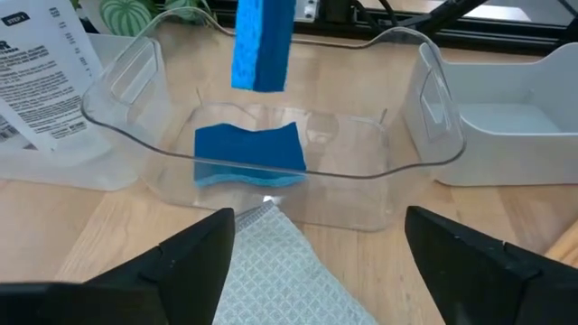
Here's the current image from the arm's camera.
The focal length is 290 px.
Looking at this photo, which direction (right or left) should the gripper shift to line up with the grey cloth at x=282, y=265? left
With the grey cloth at x=282, y=265 as the fixed target, is the bin at x=352, y=149 moved down or up in the image? down
Is 4 inches of forward travel too little to carry the fingertips to the point where they line up with the bin at x=352, y=149? Write 1 for yes and 0 for no. 1
The grey cloth at x=282, y=265 is staying where it is; to get the bin at x=352, y=149 there, must it go farther from the camera or closer to it? closer
